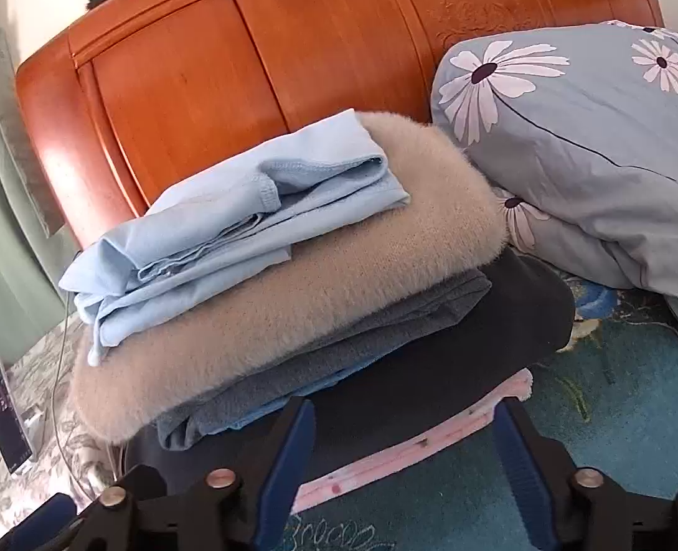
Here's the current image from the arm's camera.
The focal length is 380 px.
nearest pick (the surface at (404, 339), the surface at (561, 469)): surface at (561, 469)
the wooden headboard seen at (310, 46) depth estimate (m): 0.552
the light blue garment seen at (241, 226) z-depth (m): 0.200
the pink bottom garment seen at (432, 446) camera range (m): 0.283
nearer item, the surface at (382, 391) vs the surface at (175, 219): surface at (175, 219)
the surface at (403, 536) depth from viewpoint (m): 0.238
range the pink bottom garment seen at (432, 446) to the wooden headboard seen at (310, 46) (m): 0.597
